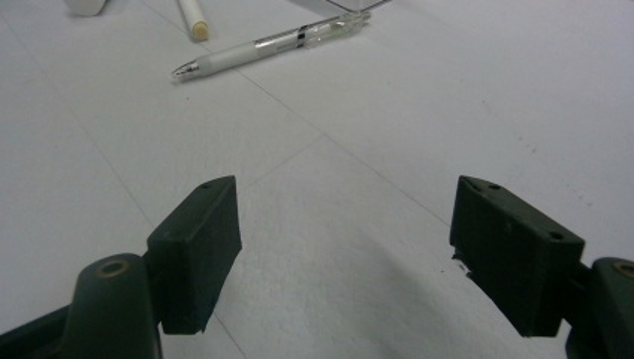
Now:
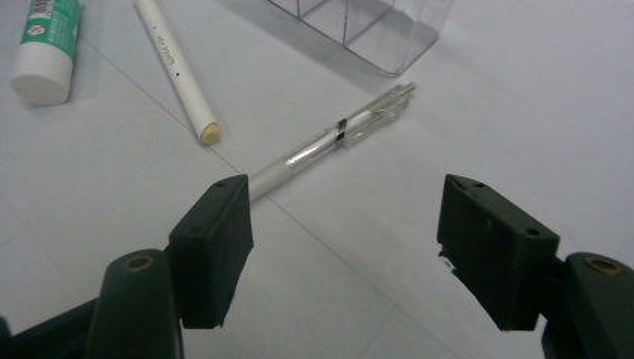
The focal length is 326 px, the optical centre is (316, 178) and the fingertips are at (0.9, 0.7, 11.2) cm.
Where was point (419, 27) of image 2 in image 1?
out of view
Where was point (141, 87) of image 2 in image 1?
[156, 10]
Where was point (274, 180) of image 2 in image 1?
[243, 58]
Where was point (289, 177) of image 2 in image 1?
[256, 58]
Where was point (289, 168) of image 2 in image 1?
[257, 51]
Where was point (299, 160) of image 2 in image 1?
[266, 46]
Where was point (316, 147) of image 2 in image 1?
[280, 40]
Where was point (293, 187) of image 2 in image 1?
[259, 67]
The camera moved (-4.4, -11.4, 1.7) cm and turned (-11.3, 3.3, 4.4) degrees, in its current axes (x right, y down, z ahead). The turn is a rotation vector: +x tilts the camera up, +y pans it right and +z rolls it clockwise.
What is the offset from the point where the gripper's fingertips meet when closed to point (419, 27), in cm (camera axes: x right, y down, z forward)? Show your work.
In image 1: out of view, so can't triangulate
Depth by eye ≈ 19.2 cm
Right of the camera = (x - centre x) · depth / focal length = (419 - 316) · 19.2 / 326 = 6.1 cm
Down from the camera = (y - centre y) · depth / focal length = (27 - 178) · 19.2 / 326 = -8.9 cm
Offset = (right, down, depth) - fingertips = (6.1, -8.9, 19.2) - (0.9, 0.7, 11.2) = (5.2, -9.6, 8.0) cm
Between the fingers? no
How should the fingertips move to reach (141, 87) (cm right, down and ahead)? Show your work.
In image 1: (156, 10)
Lens distortion: small
With the camera's turn undone = (156, 10) rotated by (11.3, -3.3, -4.4) degrees = (91, -73)
Disparity in y = -73 - 87 = -160 px
Pixels from centre = -73 - 178 = -251 px
Depth = (focal length · move down - pixels from centre · move ahead) / disparity = (326 · (-11.4) - (-251) · 1.7) / (-160) = (-3716.4 - (-426.7)) / (-160) = -3289.7 / (-160) = 20.6 cm
Right of the camera = (x - centre x) · depth / focal length = (141 - 316) · 20.6 / 326 = -11.1 cm
Down from the camera = (y - centre y) · depth / focal length = (87 - 178) · 20.6 / 326 = -5.8 cm
Offset = (right, down, depth) - fingertips = (-11.1, -5.8, 20.6) - (0.9, 0.7, 11.2) = (-12.0, -6.5, 9.4) cm
Between the fingers? no
